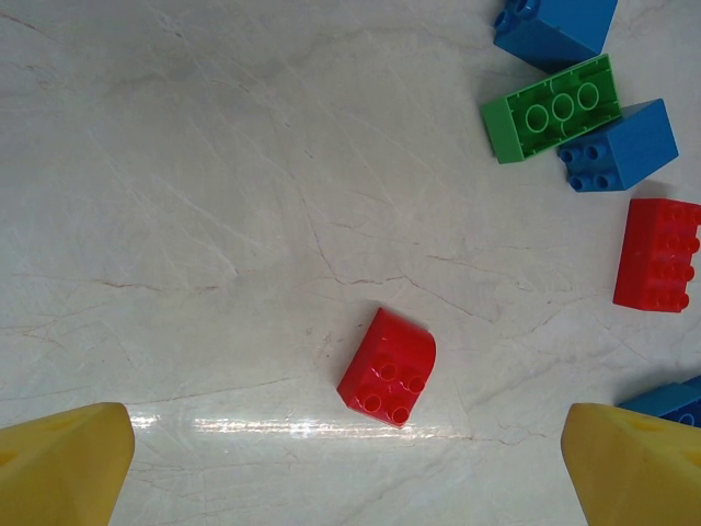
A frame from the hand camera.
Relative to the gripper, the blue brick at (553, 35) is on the right.
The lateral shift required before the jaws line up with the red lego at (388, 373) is 2 cm right.
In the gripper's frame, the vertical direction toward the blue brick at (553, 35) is up.
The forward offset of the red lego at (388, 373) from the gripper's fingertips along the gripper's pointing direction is 9 cm.
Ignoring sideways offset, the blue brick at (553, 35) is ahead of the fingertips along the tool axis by 15 cm.
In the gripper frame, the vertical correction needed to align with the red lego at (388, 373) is 6 cm down.
